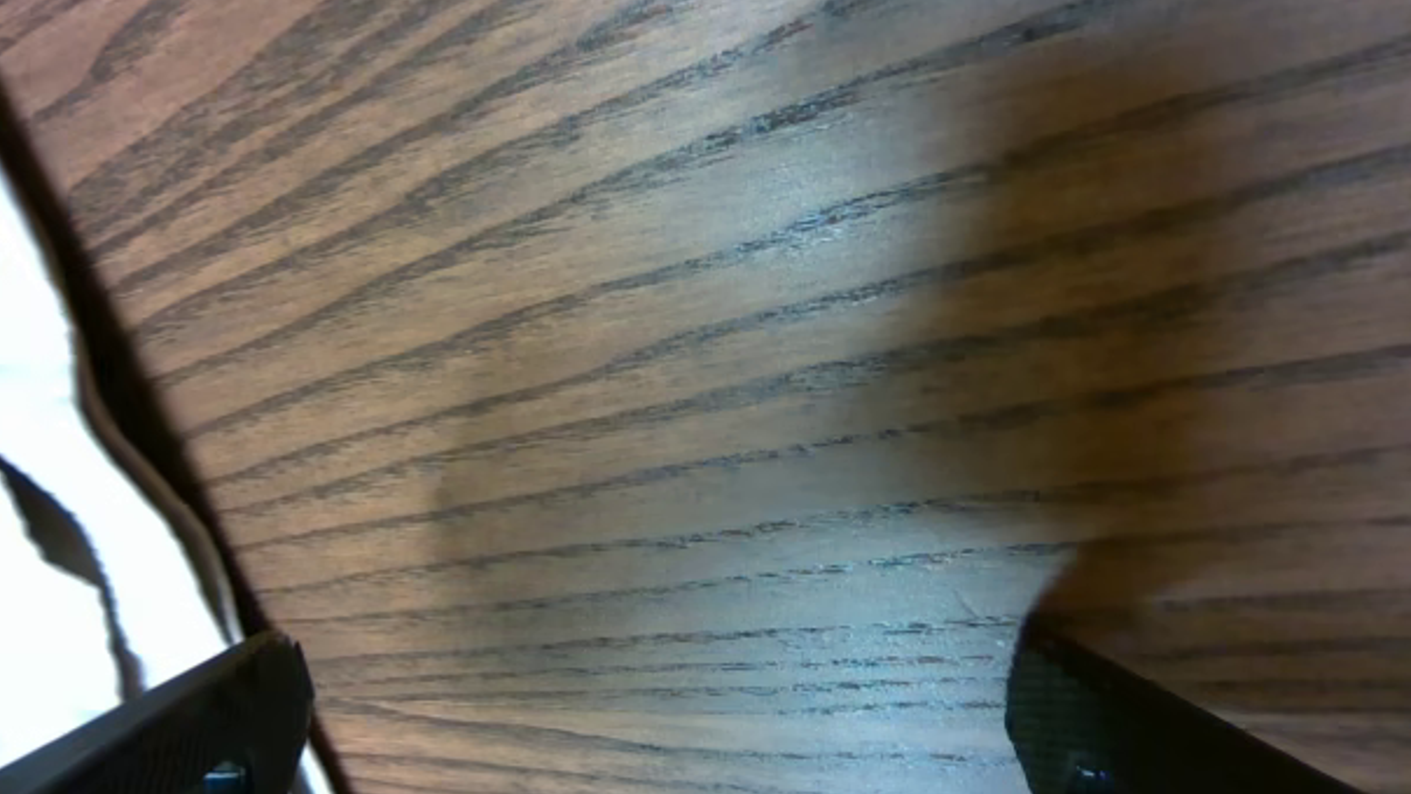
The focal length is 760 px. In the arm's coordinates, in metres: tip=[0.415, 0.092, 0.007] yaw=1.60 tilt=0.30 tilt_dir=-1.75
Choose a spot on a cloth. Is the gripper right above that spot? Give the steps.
Cloth: at (66, 599)
Where the gripper would land: (692, 598)
Gap right in the image ≈ -0.139 m
Gap up in the image ≈ -0.031 m
Image right, in the arm's axes = (cos(yaw), sin(yaw)) = (cos(1.60), sin(1.60)) = (-0.029, 1.000)
Image up, in the arm's axes = (-sin(yaw), cos(yaw)) = (-1.000, -0.029)
Move = gap right × image right + gap up × image up = -0.139 × (-0.029, 1.000) + (-0.031) × (-1.000, -0.029) = (0.035, -0.138) m
Target = tip + move = (0.415, 0.092) + (0.035, -0.138) = (0.450, -0.046) m
Length of the move = √(0.035² + (-0.138)²) = 0.142 m
Lined up (within 0.02 m)? 0.142 ≥ 0.02, so no
